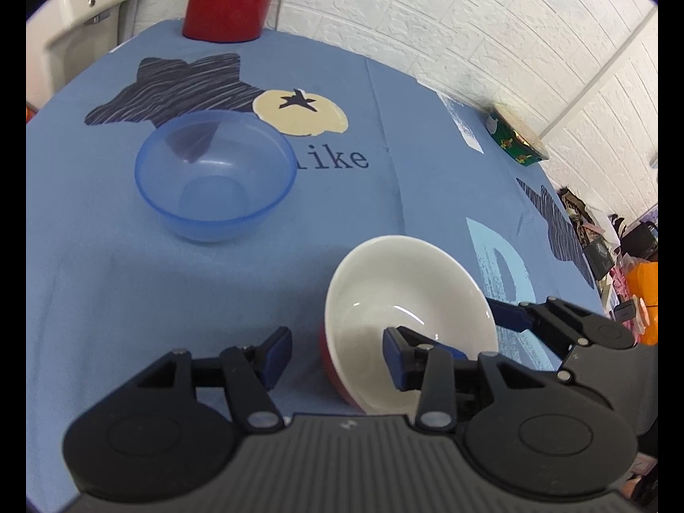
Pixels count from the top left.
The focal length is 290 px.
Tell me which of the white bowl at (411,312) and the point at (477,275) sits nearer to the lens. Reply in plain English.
The white bowl at (411,312).
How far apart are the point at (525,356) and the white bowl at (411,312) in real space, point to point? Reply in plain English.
approx 15.2 cm
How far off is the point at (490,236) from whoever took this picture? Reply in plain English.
It's about 30.6 cm away.
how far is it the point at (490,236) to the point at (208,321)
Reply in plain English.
That's roughly 29.0 cm.
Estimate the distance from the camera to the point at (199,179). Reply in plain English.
19.1 cm, roughly.
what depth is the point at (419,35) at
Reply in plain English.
41.6 cm from the camera.
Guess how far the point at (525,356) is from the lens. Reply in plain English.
Close to 24.0 cm.
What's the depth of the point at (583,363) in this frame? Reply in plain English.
11.5 cm from the camera.
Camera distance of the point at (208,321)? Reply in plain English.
15.0 cm.
